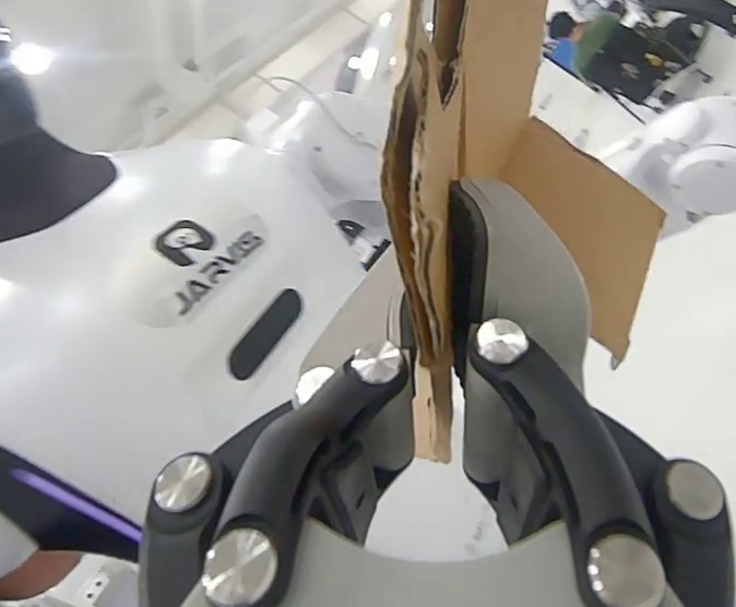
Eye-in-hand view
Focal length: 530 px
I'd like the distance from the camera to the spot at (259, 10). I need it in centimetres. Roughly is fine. 518
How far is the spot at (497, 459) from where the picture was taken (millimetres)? 91
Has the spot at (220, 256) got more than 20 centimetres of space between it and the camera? Yes.
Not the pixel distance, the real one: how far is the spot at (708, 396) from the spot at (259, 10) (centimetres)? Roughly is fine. 531
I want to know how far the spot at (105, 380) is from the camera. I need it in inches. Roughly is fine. 12
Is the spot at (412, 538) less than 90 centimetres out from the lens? Yes.
